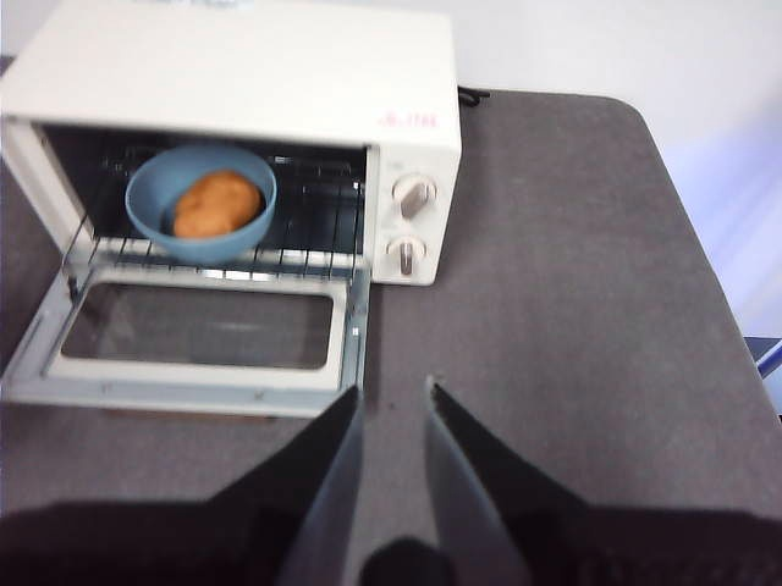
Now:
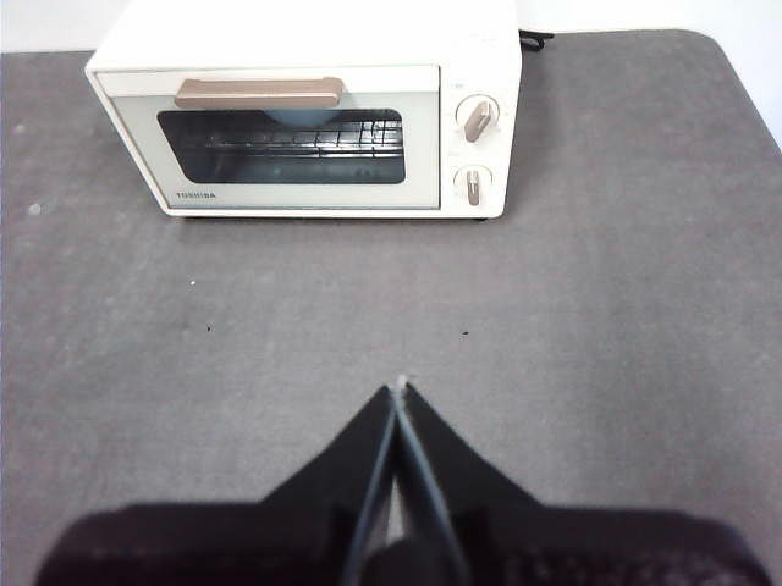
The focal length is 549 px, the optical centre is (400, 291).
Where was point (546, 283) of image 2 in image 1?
[474, 356]
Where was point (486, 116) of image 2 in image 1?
[424, 196]
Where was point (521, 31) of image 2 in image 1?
[458, 86]
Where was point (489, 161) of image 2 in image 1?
[423, 235]
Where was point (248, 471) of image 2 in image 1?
hidden
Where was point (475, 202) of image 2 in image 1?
[408, 271]
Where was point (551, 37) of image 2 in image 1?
[488, 95]
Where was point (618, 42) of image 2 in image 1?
[550, 105]
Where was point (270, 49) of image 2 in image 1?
[198, 109]
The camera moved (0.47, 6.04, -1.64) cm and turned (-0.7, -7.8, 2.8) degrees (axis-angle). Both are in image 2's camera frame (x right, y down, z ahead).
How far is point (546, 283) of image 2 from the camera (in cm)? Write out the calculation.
In image 1: (474, 356)
Lens distortion: small
Corrected for the turn = (474, 356) rotated by (0.7, 7.8, -2.8) degrees = (555, 345)
Parallax in y = 345 - 283 = 62 px
Pixels from centre = 345 - 291 = 54 px
Depth = (focal length * move down - pixels from centre * move ahead) / parallax = (549 * 6.04 - 54 * (-1.64)) / 62 = (3315.96 - (-88.56)) / 62 = 3404.52 / 62 = 54.9 cm
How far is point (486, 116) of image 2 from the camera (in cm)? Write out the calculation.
In image 1: (424, 196)
Lens distortion: small
Corrected for the turn = (424, 196) rotated by (0.7, 7.8, -2.8) degrees = (495, 185)
Parallax in y = 185 - 116 = 69 px
Pixels from centre = 185 - 291 = -106 px
Depth = (focal length * move down - pixels from centre * move ahead) / parallax = (549 * 6.04 - (-106) * (-1.64)) / 69 = (3315.96 - 173.84) / 69 = 3142.12 / 69 = 45.5 cm
